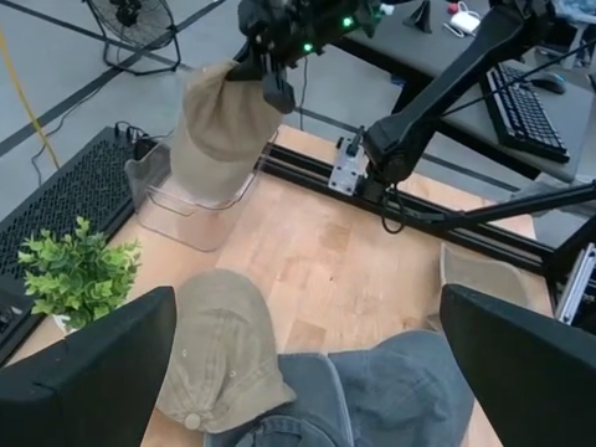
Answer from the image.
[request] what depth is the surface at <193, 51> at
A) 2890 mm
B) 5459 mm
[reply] A
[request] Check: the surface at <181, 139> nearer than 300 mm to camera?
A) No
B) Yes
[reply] A
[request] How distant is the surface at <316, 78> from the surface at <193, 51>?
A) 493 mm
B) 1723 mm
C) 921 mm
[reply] C
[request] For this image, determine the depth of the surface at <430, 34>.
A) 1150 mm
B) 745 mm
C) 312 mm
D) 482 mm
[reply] A
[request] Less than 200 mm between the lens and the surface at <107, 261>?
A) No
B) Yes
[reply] A
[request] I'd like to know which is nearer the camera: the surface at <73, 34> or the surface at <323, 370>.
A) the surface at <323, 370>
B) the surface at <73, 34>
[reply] A
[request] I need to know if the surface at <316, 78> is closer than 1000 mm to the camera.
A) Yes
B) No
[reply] B
